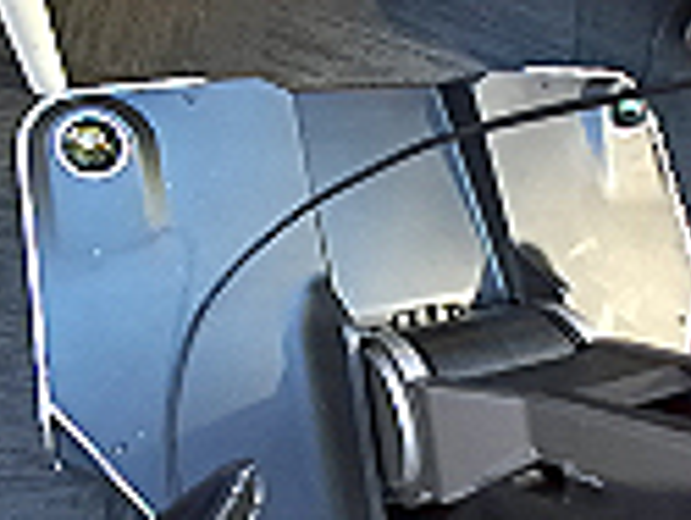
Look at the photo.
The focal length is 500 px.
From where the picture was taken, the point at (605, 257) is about 52.7 centimetres away.
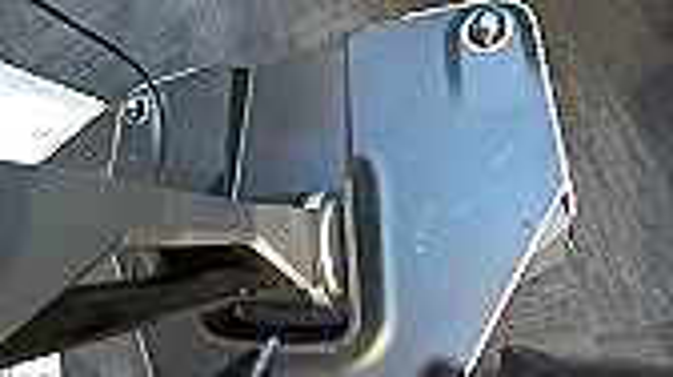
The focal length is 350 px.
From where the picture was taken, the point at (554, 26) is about 60.4 centimetres away.
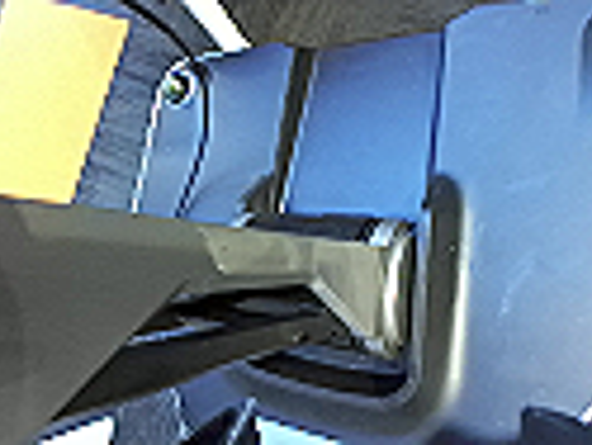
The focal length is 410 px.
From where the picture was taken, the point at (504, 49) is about 41.1 centimetres away.
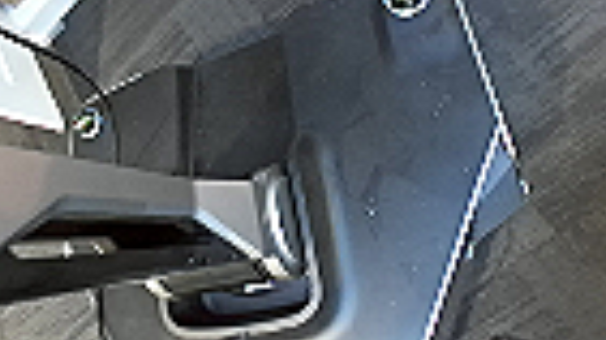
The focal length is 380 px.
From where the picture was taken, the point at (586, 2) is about 63.1 centimetres away.
